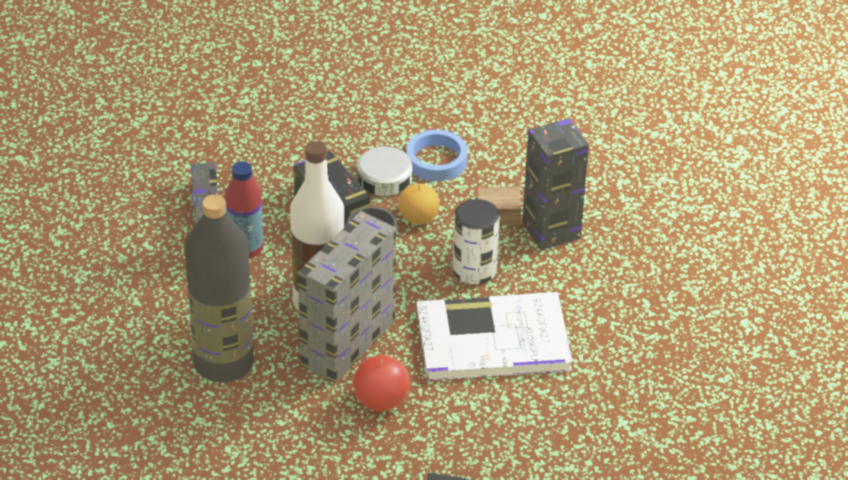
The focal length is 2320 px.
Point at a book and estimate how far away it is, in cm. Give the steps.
Position in the image: (493, 336)
Endpoints: (422, 341), (565, 331)
Span in pixels = sqrt((565 - 422)^2 + (341 - 331)^2) = 143 px
Physical span ≈ 20.9 cm
Depth = focal length * physical span / span in pixels = 2320 * 20.9 / 143 = 339.1 cm
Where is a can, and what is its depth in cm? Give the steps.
Position in the image: (475, 241)
Endpoints: (474, 284), (477, 199)
Span in pixels = sqrt((477 - 474)^2 + (284 - 199)^2) = 85 px
Physical span ≈ 13.2 cm
Depth = focal length * physical span / span in pixels = 2320 * 13.2 / 85 = 360.3 cm
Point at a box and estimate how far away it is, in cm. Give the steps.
Position in the image: (347, 296)
Endpoints: (347, 225), (347, 371)
Span in pixels = 371 - 225 = 146 px
Physical span ≈ 21.8 cm
Depth = focal length * physical span / span in pixels = 2320 * 21.8 / 146 = 346.4 cm
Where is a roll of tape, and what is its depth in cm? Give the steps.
Position in the image: (441, 141)
Endpoints: (408, 155), (466, 155)
Span in pixels = 466 - 408 = 58 px
Physical span ≈ 9.1 cm
Depth = focal length * physical span / span in pixels = 2320 * 9.1 / 58 = 364.0 cm
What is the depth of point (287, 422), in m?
3.278
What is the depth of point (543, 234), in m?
3.518
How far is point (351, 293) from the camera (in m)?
3.256
